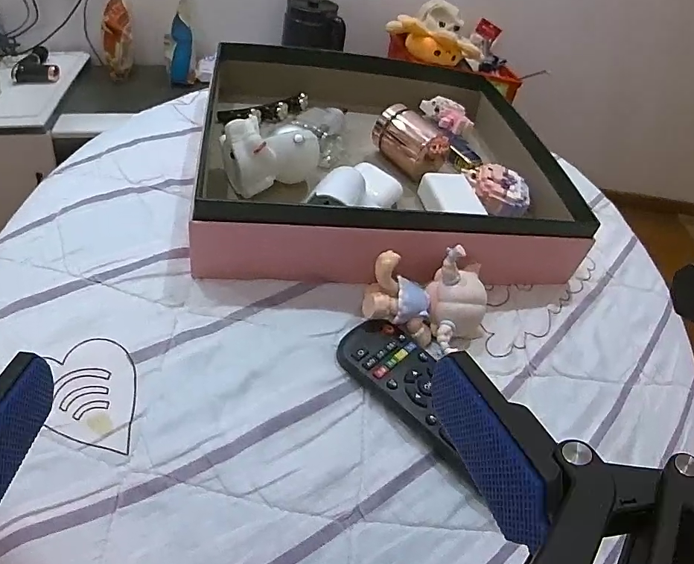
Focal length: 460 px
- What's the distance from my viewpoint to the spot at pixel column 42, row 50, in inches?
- 35.0 inches
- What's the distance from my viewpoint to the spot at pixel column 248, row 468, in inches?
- 7.9 inches
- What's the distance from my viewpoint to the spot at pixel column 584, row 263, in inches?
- 14.1 inches
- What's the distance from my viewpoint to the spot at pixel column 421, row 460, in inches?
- 8.8 inches
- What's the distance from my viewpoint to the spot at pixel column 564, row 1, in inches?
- 44.9 inches
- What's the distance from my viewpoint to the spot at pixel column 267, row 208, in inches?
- 9.4 inches
